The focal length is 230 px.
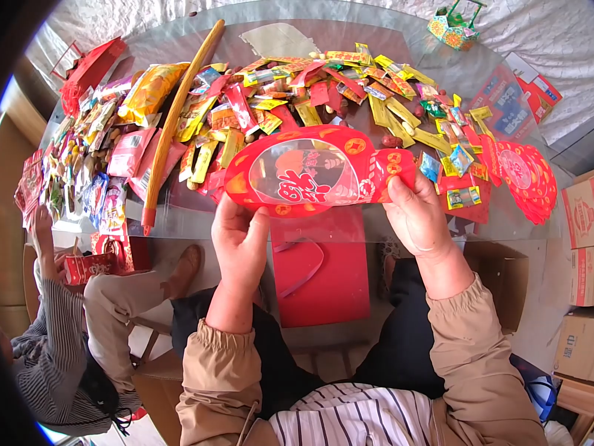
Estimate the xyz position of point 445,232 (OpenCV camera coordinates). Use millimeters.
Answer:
(165, 10, 217)

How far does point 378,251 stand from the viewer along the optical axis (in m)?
0.824

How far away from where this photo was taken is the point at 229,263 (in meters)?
0.262

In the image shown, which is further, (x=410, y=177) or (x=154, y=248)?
(x=154, y=248)

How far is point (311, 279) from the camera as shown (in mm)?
563

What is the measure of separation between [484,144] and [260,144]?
0.520 metres

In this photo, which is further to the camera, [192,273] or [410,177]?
[192,273]

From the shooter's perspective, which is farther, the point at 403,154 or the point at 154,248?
the point at 154,248

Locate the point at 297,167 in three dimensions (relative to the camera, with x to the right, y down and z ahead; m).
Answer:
(0.000, -0.060, 0.245)

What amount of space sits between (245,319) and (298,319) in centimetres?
30.9

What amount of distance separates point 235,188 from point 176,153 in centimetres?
26.1

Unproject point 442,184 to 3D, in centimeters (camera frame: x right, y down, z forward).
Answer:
(27.7, -7.6, 37.2)

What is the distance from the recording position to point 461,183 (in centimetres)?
37.3

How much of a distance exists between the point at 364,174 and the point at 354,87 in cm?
29.6

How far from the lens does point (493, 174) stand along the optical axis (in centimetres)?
37.1

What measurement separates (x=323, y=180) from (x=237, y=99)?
0.769ft

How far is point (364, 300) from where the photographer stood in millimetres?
551

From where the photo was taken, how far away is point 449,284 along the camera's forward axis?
0.230m

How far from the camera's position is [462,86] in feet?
2.618

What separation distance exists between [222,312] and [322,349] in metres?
0.646

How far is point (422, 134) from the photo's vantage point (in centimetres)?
38.0
